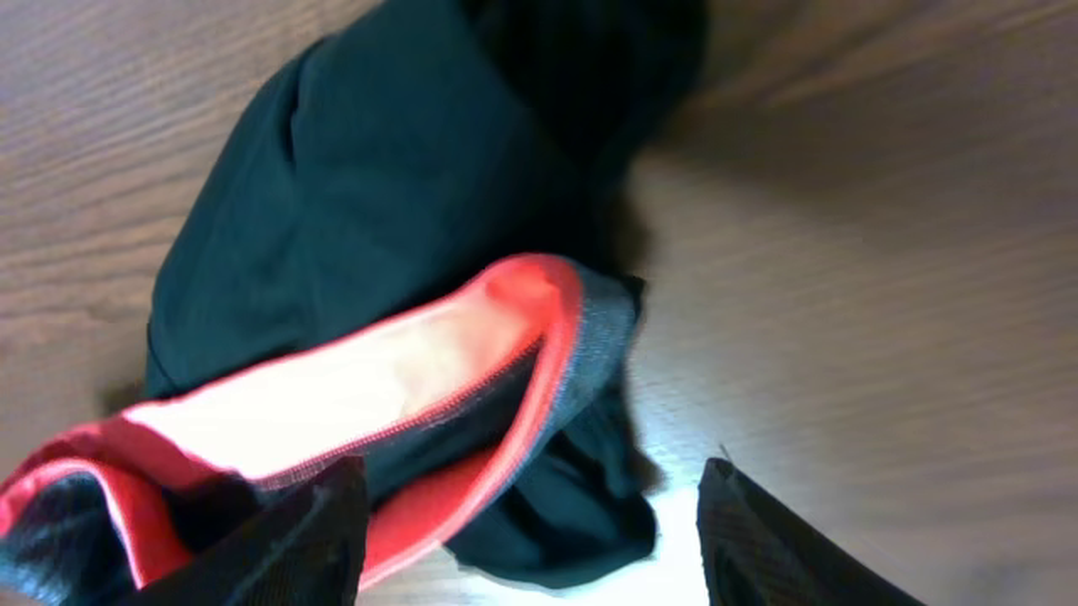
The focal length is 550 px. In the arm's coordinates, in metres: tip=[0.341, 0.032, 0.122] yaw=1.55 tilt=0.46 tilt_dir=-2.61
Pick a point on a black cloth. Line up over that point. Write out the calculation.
Black cloth: pixel (435, 142)
Going straight down, the gripper lands at: (616, 373)
Error right in the image: about -0.064 m
Error up in the image: about 0.089 m
Image right, in the arm's axes = (cos(yaw), sin(yaw)) = (cos(1.55), sin(1.55)) = (0.021, 1.000)
Image up, in the arm's axes = (-sin(yaw), cos(yaw)) = (-1.000, 0.021)
Move = error right * image right + error up * image up = -0.064 * (0.021, 1.000) + 0.089 * (-1.000, 0.021) = (-0.090, -0.062) m
Target = tip + move = (0.341, 0.032) + (-0.090, -0.062) = (0.251, -0.030) m
Length of the move = sqrt((-0.090)^2 + (-0.062)^2) = 0.109 m
Lined up to begin with (within 0.02 m)? 0.109 >= 0.02, so no
